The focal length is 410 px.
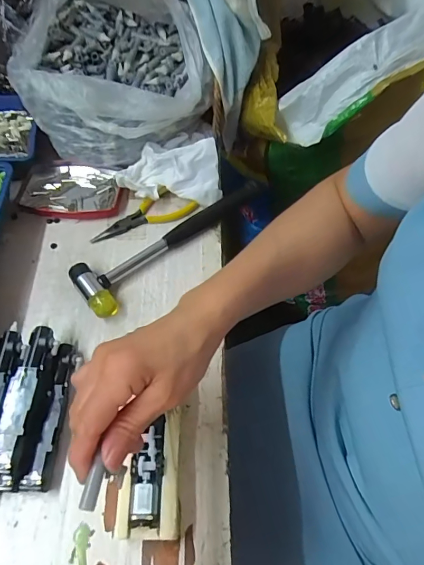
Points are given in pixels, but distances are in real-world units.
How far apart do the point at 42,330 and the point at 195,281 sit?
0.515ft

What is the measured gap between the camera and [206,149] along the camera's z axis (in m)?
0.456

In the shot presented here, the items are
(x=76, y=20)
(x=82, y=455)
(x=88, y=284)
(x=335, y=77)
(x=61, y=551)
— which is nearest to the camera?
(x=82, y=455)

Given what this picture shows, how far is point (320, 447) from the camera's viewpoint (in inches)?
16.77

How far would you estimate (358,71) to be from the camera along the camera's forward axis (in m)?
0.446

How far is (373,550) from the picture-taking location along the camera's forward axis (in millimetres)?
354

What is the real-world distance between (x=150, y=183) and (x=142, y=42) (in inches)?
7.80

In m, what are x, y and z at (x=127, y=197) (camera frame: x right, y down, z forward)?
(-0.105, -0.105, 0.503)

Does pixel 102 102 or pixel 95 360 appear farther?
pixel 102 102

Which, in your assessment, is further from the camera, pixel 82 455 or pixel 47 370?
pixel 47 370

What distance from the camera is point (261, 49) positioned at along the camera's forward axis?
19.25 inches

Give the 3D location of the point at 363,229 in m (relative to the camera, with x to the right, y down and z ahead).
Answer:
(0.127, -0.045, 0.350)

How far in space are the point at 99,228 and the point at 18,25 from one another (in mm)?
261

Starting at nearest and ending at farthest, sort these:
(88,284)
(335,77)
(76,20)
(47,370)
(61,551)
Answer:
1. (61,551)
2. (47,370)
3. (88,284)
4. (335,77)
5. (76,20)

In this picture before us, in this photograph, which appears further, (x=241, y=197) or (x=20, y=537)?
(x=241, y=197)

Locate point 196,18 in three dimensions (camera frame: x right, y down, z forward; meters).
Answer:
(-0.017, -0.292, 0.446)

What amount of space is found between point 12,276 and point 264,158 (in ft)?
1.222

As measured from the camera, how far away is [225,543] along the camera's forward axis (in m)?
0.312

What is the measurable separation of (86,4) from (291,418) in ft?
1.851

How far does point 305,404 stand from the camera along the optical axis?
0.453 metres

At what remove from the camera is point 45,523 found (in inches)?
12.65

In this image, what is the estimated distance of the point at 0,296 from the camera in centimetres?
45.1

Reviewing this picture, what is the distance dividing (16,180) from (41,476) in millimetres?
348
